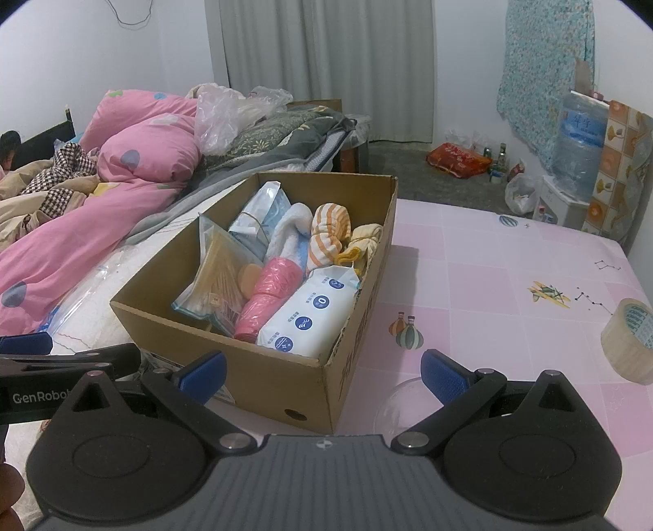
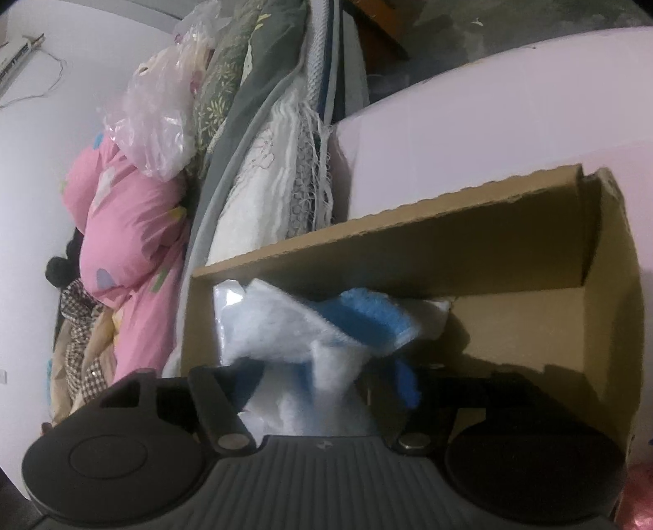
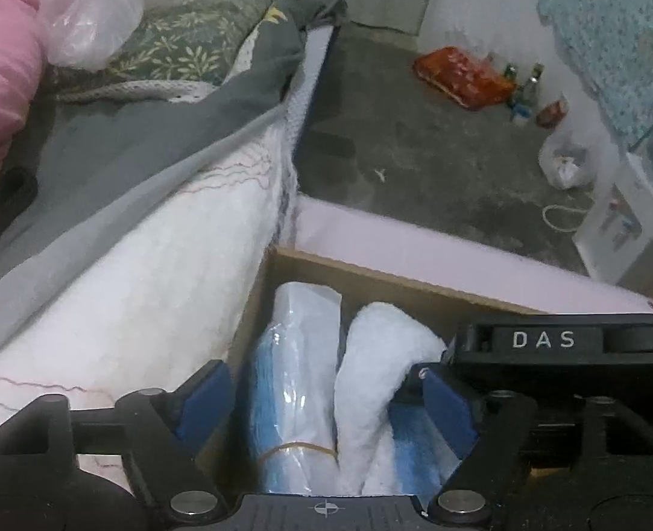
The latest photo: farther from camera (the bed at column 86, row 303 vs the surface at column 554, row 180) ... The surface at column 554, row 180.
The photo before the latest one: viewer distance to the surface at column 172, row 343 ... 0.342 metres.
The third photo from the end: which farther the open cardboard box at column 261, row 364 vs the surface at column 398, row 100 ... The surface at column 398, row 100.
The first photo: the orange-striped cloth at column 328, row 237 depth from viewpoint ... 0.384 metres.
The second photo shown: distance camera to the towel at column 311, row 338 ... 0.111 metres.
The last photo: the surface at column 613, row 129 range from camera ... 1.384 metres.
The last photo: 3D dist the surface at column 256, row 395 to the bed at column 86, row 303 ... 0.107 metres.
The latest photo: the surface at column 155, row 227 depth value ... 0.264 metres.
